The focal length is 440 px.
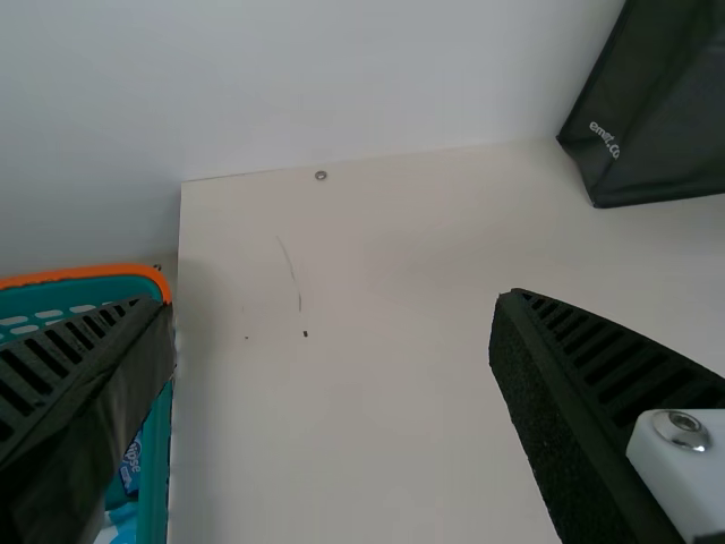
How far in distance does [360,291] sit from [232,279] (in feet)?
0.447

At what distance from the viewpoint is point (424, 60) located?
0.453 meters

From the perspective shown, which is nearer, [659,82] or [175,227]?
[659,82]

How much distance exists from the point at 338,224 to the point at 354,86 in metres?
0.149

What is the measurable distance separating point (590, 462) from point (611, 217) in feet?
1.716

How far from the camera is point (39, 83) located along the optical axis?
1.304ft

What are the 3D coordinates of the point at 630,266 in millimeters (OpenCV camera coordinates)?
(294, 2, 482)

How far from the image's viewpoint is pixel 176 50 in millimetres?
396

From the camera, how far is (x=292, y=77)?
0.442 meters

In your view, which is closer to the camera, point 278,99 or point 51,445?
point 51,445

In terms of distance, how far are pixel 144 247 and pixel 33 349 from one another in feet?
1.899

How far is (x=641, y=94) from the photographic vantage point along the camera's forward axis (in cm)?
44.3

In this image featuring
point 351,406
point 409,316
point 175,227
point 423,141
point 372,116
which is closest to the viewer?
point 351,406

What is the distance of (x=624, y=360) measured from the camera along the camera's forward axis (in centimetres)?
8.5

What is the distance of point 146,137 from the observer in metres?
0.467

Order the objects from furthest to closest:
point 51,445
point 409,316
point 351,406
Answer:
point 409,316
point 351,406
point 51,445

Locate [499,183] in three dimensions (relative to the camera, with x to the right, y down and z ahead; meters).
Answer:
(0.167, -0.100, 0.540)

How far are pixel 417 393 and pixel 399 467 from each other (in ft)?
0.216

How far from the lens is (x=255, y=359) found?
1.392 feet

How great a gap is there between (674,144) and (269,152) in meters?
0.446

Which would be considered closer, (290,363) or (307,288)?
(290,363)

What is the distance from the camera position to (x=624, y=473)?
0.066 meters

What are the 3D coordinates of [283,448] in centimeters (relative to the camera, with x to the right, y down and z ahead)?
(-6.9, 16.0, 38.4)
